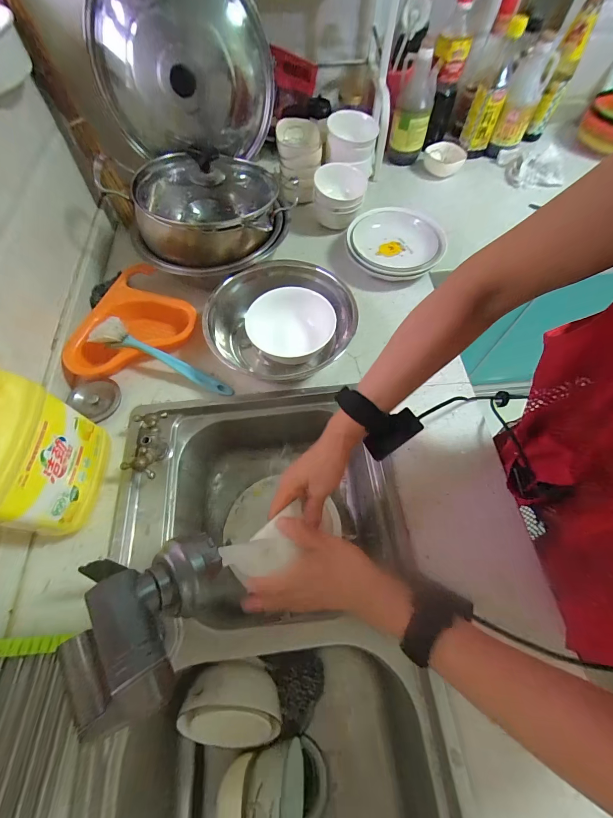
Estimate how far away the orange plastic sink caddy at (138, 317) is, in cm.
57.7
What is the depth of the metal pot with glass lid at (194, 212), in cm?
59.0
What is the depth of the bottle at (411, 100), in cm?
76.6
